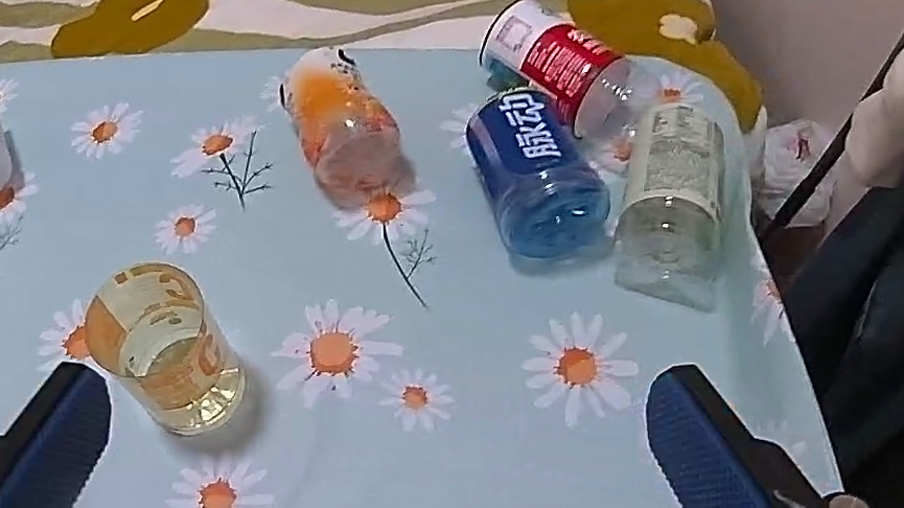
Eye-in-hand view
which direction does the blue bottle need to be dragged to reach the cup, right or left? left
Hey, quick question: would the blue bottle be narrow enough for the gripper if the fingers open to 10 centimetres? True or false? true
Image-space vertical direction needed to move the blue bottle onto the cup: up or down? down
